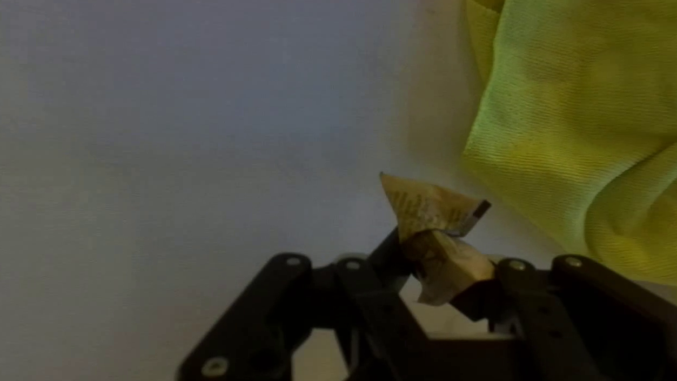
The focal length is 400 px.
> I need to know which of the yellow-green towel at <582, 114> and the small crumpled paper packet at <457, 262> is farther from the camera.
That's the yellow-green towel.
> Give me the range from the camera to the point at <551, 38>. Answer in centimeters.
22.6 centimeters, roughly.
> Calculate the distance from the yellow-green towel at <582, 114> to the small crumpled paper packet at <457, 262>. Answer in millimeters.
159 millimeters or so.
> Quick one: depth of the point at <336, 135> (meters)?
The camera is 0.251 meters from the point at <336, 135>.
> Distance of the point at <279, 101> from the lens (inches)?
9.8 inches, roughly.
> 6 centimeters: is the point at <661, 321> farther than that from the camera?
Yes
